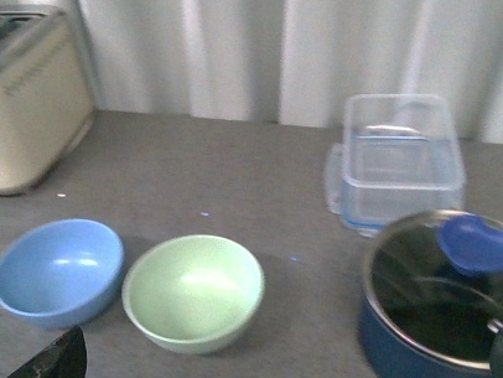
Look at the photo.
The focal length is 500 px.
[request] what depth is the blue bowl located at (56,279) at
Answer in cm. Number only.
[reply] 55.0
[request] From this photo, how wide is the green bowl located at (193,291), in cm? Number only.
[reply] 13.1
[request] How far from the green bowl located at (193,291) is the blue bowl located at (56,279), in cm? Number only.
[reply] 15.9
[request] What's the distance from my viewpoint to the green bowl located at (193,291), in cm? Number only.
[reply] 52.0
